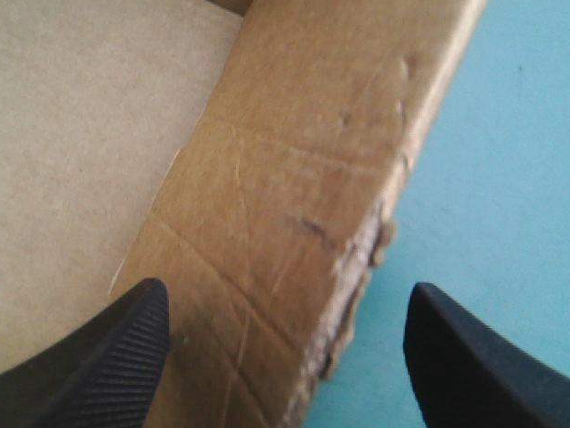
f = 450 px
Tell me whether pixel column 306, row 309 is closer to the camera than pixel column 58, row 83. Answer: Yep
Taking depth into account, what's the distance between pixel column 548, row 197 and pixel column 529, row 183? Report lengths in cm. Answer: 1.0
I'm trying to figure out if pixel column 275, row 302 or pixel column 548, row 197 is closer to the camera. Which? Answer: pixel column 275, row 302
